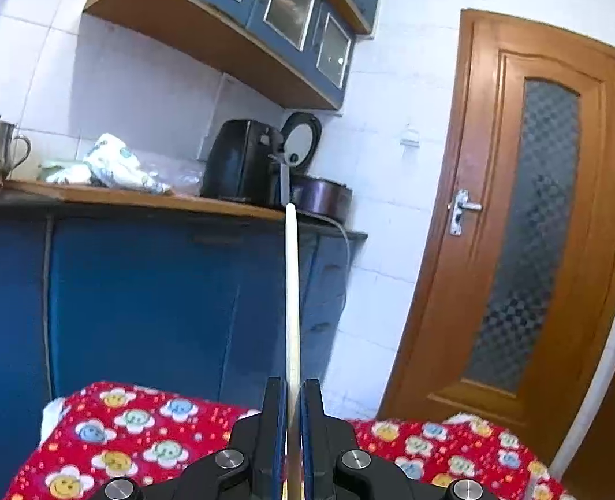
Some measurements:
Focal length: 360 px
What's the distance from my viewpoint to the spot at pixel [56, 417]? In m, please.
0.309 m
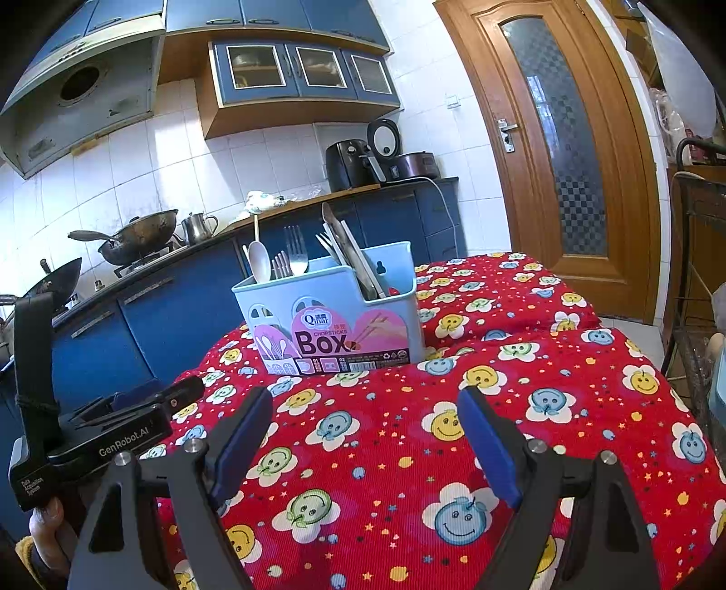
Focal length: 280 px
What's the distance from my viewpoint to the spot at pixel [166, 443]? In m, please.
0.221 m
